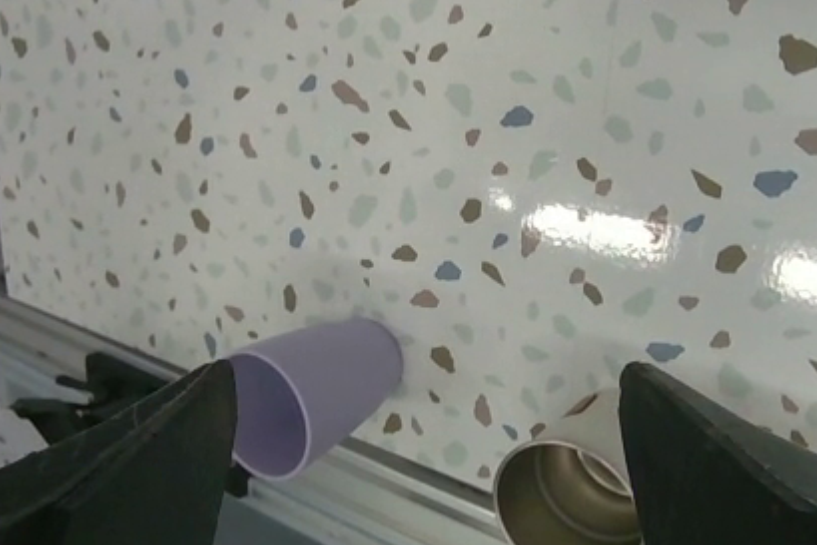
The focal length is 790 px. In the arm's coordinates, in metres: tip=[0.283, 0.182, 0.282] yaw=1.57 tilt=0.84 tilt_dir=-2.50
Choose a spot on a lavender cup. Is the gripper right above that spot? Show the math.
Lavender cup: pixel (308, 396)
Spot straight below the gripper: (750, 210)
Error right in the picture ~ -0.197 m
Error up in the picture ~ -0.104 m
Picture right, in the arm's axes = (cos(yaw), sin(yaw)) = (cos(1.57), sin(1.57)) = (0.001, 1.000)
Picture up, in the arm's axes = (-sin(yaw), cos(yaw)) = (-1.000, 0.001)
Move = error right * picture right + error up * picture up = -0.197 * (0.001, 1.000) + (-0.104) * (-1.000, 0.001) = (0.104, -0.197) m
New position = tip + move = (0.283, 0.182) + (0.104, -0.197) = (0.387, -0.015) m
Length of the move = sqrt(0.104**2 + (-0.197)**2) = 0.223 m
Lined up (within 0.02 m)? 0.223 >= 0.02, so no
